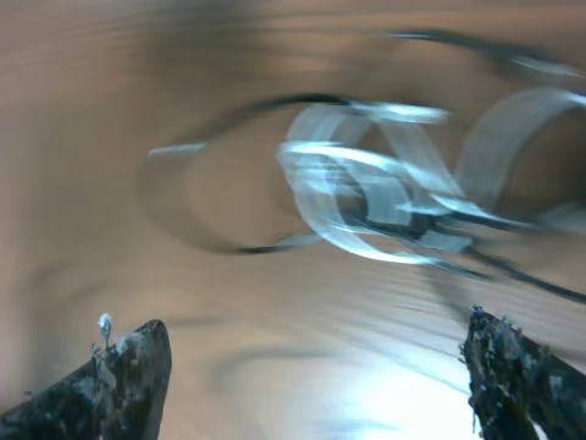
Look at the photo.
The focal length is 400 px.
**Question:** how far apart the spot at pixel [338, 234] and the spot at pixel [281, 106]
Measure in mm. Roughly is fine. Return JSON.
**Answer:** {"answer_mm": 97}

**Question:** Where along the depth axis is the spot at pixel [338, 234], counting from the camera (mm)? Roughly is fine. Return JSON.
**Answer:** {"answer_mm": 234}

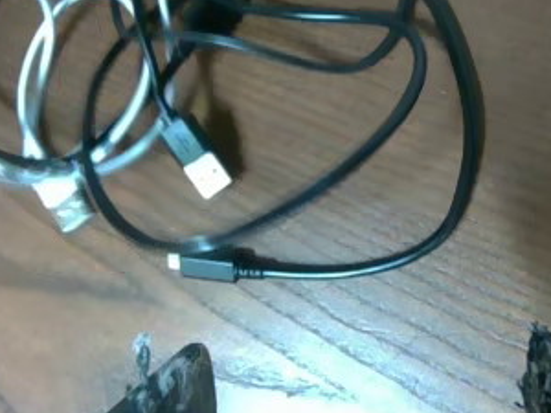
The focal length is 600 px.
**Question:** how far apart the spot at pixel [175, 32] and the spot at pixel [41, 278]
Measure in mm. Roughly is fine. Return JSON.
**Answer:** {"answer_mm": 113}

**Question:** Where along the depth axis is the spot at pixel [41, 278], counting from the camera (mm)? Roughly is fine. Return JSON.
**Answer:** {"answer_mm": 255}

